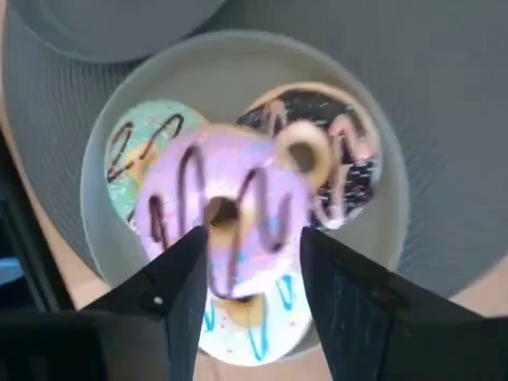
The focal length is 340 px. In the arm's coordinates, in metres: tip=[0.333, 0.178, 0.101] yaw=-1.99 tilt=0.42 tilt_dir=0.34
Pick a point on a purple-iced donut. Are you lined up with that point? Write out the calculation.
Purple-iced donut: at (227, 206)
Where the gripper would land: (281, 225)
Offset right in the picture ≈ -0.024 m
Offset up in the picture ≈ 0.009 m
Picture right, in the arm's axes = (cos(yaw), sin(yaw)) = (cos(-1.99), sin(-1.99)) = (-0.407, -0.913)
Picture up, in the arm's axes = (-sin(yaw), cos(yaw)) = (0.913, -0.407)
Move = offset right · picture right + offset up · picture up = -0.024 · (-0.407, -0.913) + 0.009 · (0.913, -0.407) = (0.018, 0.018) m
New position = tip + move = (0.333, 0.178) + (0.018, 0.018) = (0.351, 0.196) m
Length of the move = √(0.018² + 0.018²) = 0.025 m
Lined up (within 0.02 m)? 0.025 ≥ 0.02, so no
